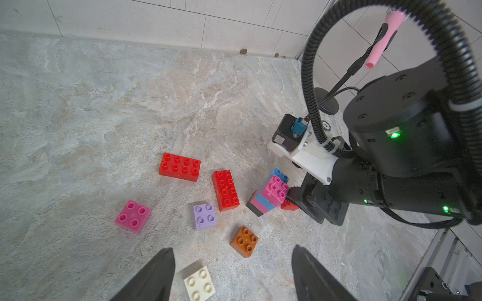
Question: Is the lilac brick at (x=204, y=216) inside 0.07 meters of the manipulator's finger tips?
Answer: nope

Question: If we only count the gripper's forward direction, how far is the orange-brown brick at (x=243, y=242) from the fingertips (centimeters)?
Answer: 10.7 centimeters

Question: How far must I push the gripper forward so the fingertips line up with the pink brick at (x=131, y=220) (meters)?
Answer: 0.098 meters

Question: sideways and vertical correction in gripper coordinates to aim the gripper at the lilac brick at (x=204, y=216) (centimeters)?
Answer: 4.3 centimeters left and 9.8 centimeters down

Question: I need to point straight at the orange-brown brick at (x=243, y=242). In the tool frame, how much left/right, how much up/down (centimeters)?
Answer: 1.4 centimeters right and 13.0 centimeters down

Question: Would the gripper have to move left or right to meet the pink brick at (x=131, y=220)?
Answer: left

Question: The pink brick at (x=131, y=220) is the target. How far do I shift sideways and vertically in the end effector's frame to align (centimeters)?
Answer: 13.2 centimeters left and 7.7 centimeters down

